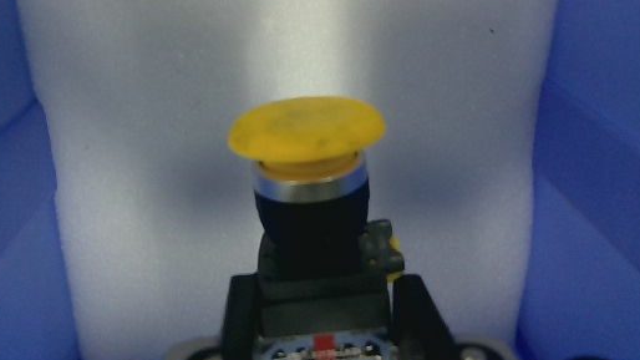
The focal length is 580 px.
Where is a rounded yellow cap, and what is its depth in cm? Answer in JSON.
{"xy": [300, 131], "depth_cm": 14.4}
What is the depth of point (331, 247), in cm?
14.3
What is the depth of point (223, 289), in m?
0.230
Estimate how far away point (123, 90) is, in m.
0.202
